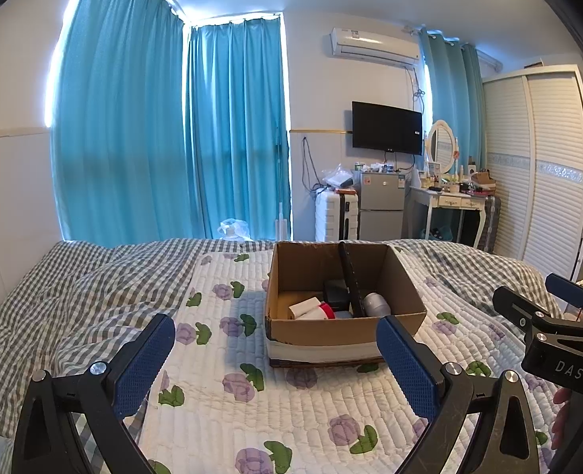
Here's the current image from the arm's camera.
Give the depth of the spot at (x=293, y=155) relative to the camera. In meters, please.
Answer:
Approximately 2.04 m
From the camera's point of view, which is nearer: the spot at (x=431, y=123) or the spot at (x=185, y=351)?
Answer:
The spot at (x=185, y=351)
The spot at (x=439, y=118) and the spot at (x=422, y=254): which one is nearer to the camera?
Answer:
The spot at (x=422, y=254)
Is it more than 3 m from the camera to the spot at (x=211, y=139)?
Answer:
Nope
Give me the depth of the spot at (x=262, y=208). In meters, please.
Answer:
Approximately 2.24 m
